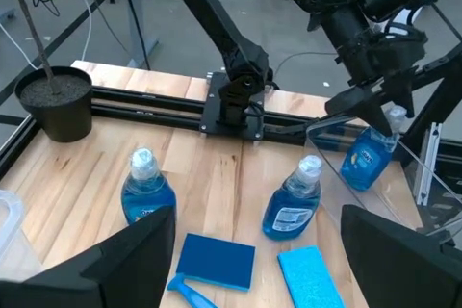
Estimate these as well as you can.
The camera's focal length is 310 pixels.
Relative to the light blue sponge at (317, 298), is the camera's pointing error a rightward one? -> no
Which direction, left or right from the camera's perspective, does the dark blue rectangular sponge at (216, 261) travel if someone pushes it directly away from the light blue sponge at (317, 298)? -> left
